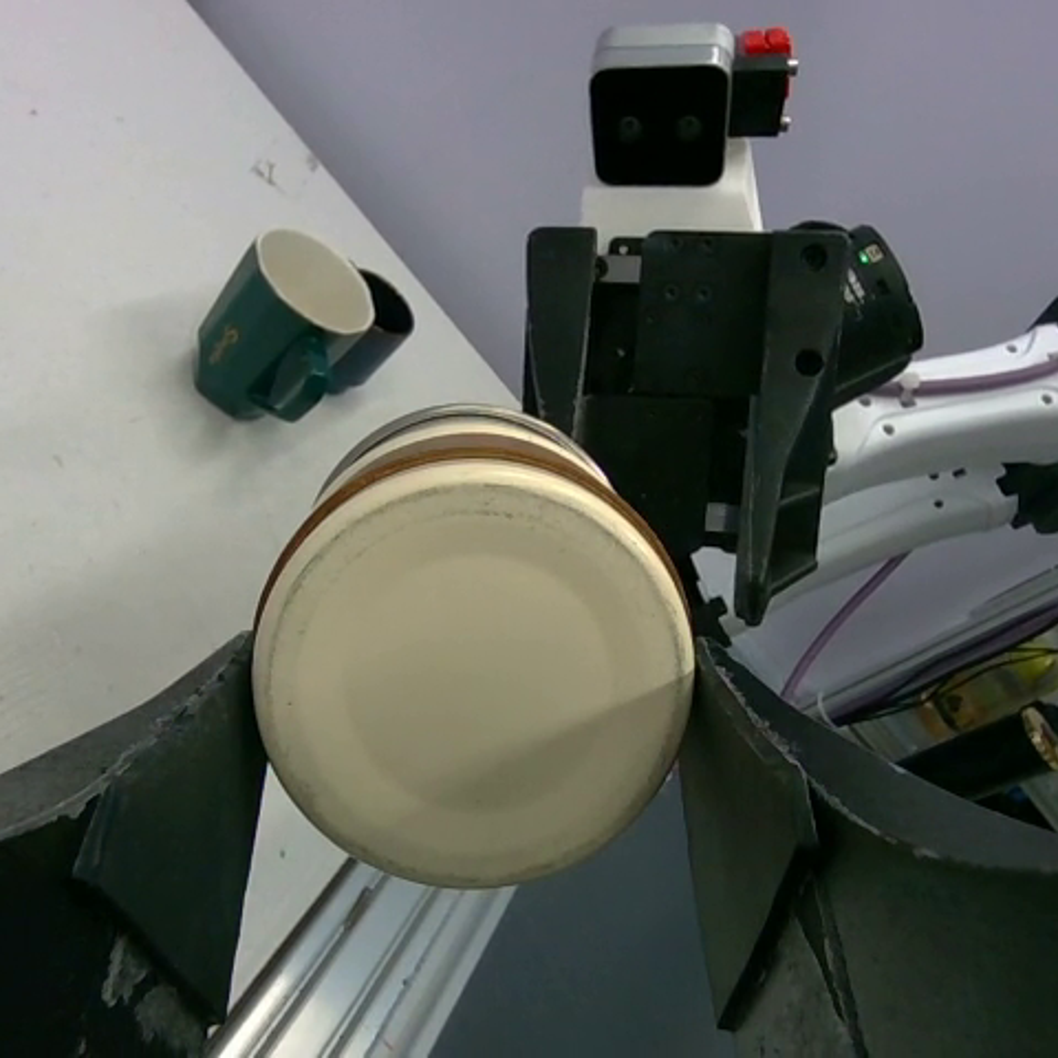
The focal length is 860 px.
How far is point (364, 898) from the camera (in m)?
0.454
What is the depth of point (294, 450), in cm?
60.1
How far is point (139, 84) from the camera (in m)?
0.706
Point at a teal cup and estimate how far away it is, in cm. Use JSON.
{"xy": [276, 320], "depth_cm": 50.7}
